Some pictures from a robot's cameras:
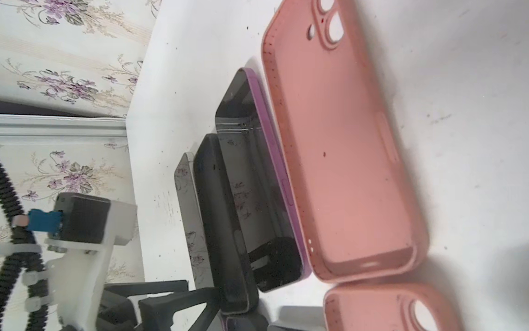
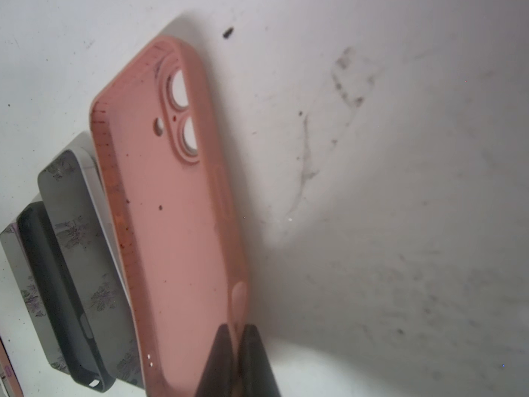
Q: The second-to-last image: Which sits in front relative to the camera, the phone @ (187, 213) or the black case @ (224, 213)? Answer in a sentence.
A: Of the phone @ (187, 213) and the black case @ (224, 213), the lower depth value goes to the black case.
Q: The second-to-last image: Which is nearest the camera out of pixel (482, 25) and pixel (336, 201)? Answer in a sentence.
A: Of pixel (482, 25) and pixel (336, 201), the one in front from the camera's view is pixel (482, 25).
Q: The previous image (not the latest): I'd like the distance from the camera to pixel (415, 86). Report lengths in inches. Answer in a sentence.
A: In camera coordinates, pixel (415, 86) has a depth of 4.8 inches.
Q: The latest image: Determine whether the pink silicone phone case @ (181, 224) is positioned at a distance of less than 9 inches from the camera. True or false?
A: true
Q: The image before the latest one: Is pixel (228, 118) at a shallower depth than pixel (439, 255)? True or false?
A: false
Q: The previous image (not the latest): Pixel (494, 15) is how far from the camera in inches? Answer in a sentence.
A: Looking through the camera, pixel (494, 15) is about 3.8 inches away.
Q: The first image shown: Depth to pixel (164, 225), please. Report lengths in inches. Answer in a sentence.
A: From the look of it, pixel (164, 225) is 20.4 inches from the camera.
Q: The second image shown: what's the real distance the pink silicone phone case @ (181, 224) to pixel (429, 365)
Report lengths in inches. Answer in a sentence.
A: distance from the pink silicone phone case @ (181, 224) to pixel (429, 365) is roughly 3.7 inches
